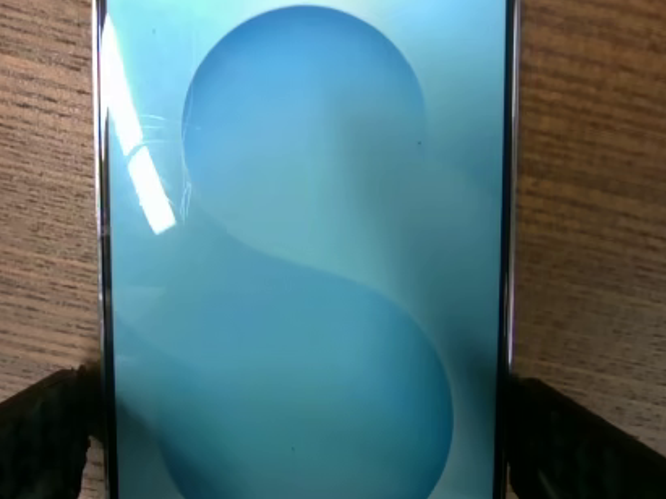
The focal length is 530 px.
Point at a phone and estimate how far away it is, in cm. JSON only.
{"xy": [307, 41], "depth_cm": 8.8}
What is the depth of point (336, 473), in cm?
9.2
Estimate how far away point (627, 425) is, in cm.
10.4
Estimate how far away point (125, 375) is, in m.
0.09
